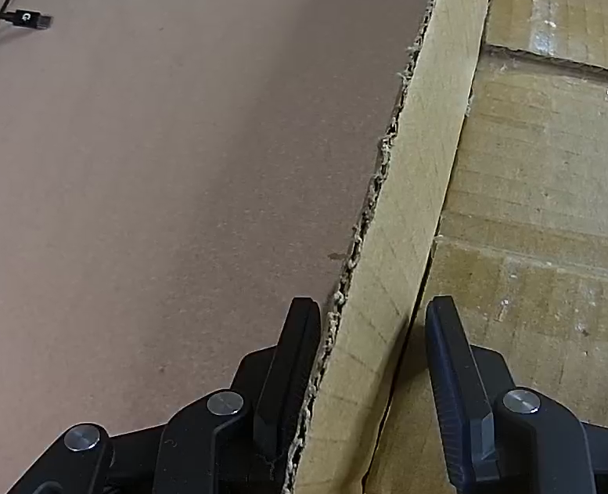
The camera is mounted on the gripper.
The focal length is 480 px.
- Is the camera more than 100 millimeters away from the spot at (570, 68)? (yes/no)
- yes
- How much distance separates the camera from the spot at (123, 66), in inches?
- 8.0 inches
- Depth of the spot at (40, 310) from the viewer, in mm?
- 165 millimeters
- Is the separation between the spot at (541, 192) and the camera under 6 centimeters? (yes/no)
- no
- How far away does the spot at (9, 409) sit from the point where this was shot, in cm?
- 15.2 centimeters
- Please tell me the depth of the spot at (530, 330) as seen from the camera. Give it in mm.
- 124 millimeters
